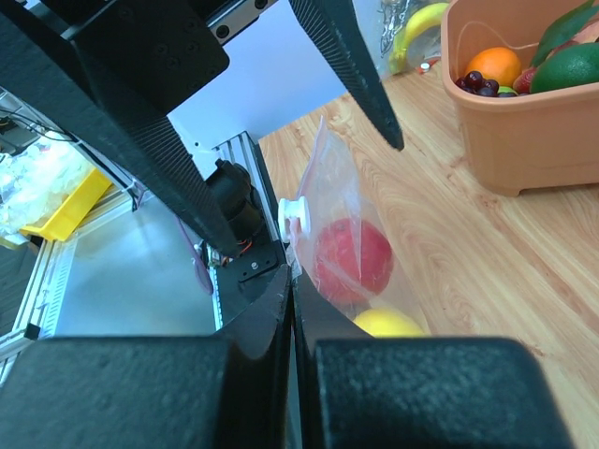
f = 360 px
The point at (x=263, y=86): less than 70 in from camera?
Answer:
Yes.
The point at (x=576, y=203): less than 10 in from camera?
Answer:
No.
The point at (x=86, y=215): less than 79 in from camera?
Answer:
Yes.
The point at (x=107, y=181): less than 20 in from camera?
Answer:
No.
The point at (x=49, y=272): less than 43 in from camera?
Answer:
Yes.
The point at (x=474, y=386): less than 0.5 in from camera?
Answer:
No.
